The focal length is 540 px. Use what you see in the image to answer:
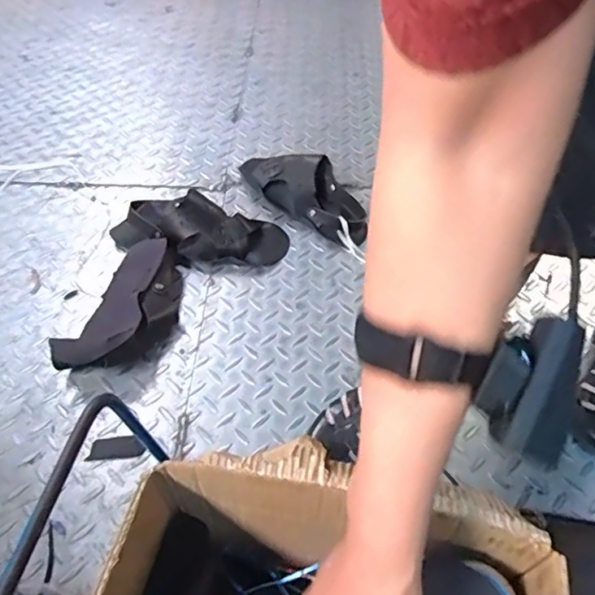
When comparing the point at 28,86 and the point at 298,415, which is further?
the point at 28,86

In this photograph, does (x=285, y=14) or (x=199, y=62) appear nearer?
(x=199, y=62)

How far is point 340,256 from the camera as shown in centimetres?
88.3

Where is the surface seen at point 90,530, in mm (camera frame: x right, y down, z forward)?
(-236, 266, 629)

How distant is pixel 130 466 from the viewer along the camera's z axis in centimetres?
67.0

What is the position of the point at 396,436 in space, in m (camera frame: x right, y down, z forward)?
(0.049, 0.069, 0.270)

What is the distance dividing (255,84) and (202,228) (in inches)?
19.31

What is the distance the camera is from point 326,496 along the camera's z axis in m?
0.40

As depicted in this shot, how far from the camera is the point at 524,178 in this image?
222 millimetres

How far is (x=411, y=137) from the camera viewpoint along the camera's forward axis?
219mm

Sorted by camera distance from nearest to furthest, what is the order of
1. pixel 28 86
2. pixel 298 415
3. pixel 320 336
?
pixel 298 415
pixel 320 336
pixel 28 86

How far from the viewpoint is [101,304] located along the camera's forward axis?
2.677 ft

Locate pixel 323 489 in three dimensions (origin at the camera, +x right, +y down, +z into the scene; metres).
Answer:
(0.019, 0.139, 0.395)

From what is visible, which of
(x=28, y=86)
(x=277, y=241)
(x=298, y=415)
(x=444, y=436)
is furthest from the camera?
(x=28, y=86)

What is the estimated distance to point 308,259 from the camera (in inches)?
34.39

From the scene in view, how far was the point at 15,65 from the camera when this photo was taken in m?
1.22

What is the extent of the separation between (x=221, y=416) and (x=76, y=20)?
1162 millimetres

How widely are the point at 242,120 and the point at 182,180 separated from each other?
0.700 ft

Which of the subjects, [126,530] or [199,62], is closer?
[126,530]

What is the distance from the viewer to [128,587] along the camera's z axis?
15.08 inches

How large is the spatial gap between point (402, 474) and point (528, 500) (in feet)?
1.54

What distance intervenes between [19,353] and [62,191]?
34.0 cm

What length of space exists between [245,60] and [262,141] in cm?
31.7
